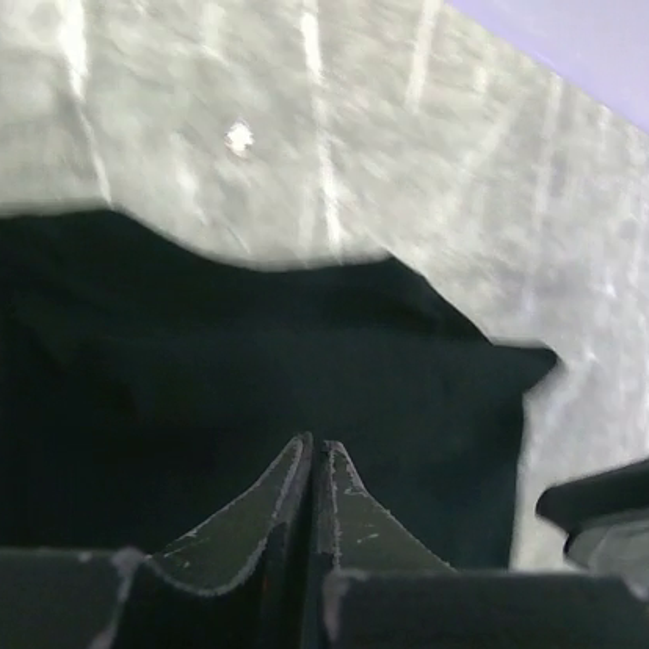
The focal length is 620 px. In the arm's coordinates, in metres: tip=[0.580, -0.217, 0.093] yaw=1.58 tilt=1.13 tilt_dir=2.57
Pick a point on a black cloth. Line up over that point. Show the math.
Black cloth: pixel (132, 375)
Going straight down, the gripper lands at: (161, 430)
Offset right in the picture ≈ -0.011 m
Offset up in the picture ≈ 0.018 m
Picture right, in the arm's axes = (cos(yaw), sin(yaw)) = (cos(1.58), sin(1.58)) = (-0.009, 1.000)
Picture up, in the arm's axes = (-sin(yaw), cos(yaw)) = (-1.000, -0.009)
Move = offset right · picture right + offset up · picture up = -0.011 · (-0.009, 1.000) + 0.018 · (-1.000, -0.009) = (-0.018, -0.011) m
Target = tip + move = (0.580, -0.217) + (-0.018, -0.011) = (0.562, -0.228) m
Length of the move = √((-0.018)² + (-0.011)²) = 0.021 m
Lined up to begin with (within 0.02 m)? 0.021 ≥ 0.02, so no
